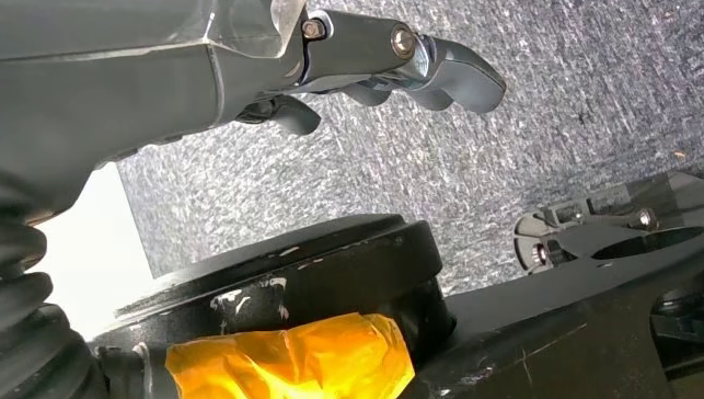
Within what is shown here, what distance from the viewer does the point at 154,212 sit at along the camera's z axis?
7.153ft

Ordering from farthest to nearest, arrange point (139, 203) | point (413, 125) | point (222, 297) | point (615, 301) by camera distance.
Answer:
point (139, 203), point (413, 125), point (615, 301), point (222, 297)

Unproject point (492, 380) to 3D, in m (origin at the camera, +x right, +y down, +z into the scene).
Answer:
(0.048, 0.062, 0.156)

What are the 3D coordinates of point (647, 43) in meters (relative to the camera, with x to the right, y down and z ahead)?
(0.605, -0.319, 0.949)

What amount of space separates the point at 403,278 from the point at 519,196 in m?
1.05

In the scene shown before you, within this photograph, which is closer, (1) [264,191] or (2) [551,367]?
(2) [551,367]

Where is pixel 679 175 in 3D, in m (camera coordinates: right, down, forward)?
(0.655, -0.047, 0.914)

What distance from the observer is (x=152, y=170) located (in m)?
2.16

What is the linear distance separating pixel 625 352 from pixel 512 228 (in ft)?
3.32

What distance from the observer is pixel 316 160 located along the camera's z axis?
1543mm

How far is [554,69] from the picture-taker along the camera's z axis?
106.8 cm

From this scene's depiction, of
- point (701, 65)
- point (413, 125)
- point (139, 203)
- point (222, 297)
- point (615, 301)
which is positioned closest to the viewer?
point (222, 297)

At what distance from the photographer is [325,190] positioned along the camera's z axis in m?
1.53

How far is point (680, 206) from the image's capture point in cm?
91.3

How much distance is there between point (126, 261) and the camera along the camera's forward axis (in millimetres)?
2070

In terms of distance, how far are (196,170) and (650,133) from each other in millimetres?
1598

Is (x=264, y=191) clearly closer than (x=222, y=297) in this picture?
No

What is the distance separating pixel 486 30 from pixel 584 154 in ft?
1.27

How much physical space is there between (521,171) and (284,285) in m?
1.09

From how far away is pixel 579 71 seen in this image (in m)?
1.03

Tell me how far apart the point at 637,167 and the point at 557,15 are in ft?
1.25

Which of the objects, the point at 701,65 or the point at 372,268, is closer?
the point at 372,268

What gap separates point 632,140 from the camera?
97.4 centimetres
